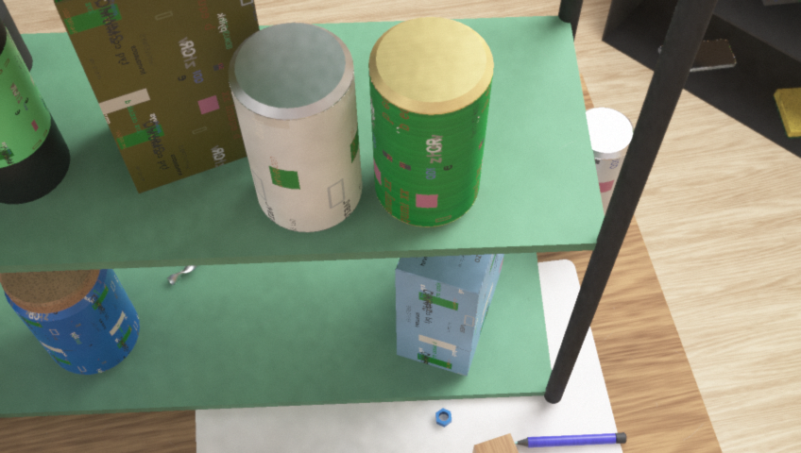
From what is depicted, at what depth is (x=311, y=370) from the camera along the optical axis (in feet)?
2.661

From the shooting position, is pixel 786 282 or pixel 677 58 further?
pixel 786 282

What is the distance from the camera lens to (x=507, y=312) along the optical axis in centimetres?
83.8

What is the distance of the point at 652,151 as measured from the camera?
1.607ft

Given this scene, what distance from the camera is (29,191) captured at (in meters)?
0.594

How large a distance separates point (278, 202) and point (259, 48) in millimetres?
97

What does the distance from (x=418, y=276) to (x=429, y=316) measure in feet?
0.197

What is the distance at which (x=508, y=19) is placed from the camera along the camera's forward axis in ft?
2.228

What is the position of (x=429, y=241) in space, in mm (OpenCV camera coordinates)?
(18, 9, 587)

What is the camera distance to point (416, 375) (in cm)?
80.9

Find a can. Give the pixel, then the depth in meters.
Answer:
(298,124), 0.491 meters

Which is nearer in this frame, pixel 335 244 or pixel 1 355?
pixel 335 244

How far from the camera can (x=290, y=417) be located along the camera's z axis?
799 mm

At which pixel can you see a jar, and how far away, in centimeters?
(76, 315), 71.9 centimeters

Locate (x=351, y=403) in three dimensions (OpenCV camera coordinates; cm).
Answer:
(-4.1, 14.9, 80.5)

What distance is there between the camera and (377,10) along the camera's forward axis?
82.94 inches

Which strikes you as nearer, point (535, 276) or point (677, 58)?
point (677, 58)

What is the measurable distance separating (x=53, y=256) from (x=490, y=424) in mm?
385

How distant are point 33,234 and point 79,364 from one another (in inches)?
8.91
